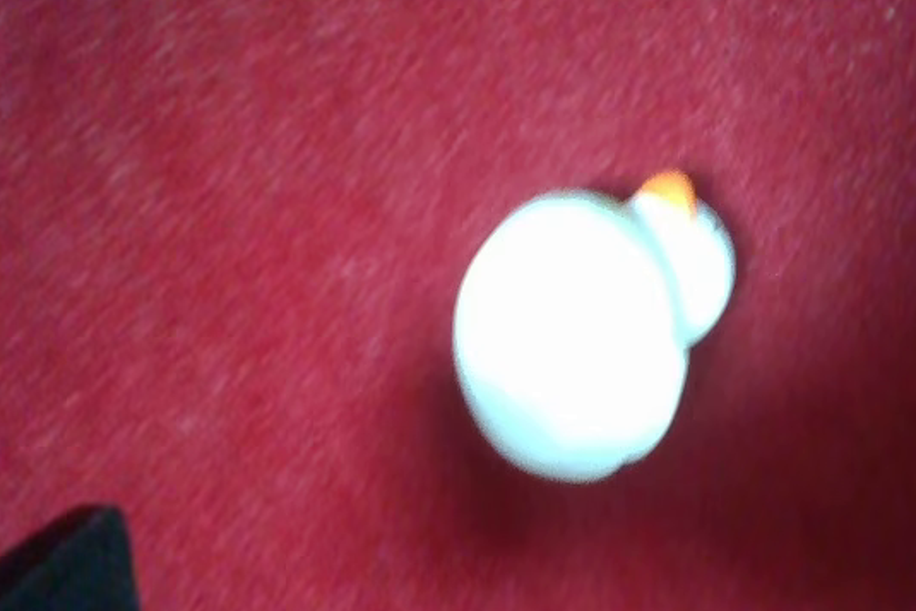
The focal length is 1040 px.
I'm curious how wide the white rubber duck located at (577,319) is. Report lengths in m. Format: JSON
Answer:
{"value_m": 0.039}
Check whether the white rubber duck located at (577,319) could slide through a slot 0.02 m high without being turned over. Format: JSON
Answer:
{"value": false}
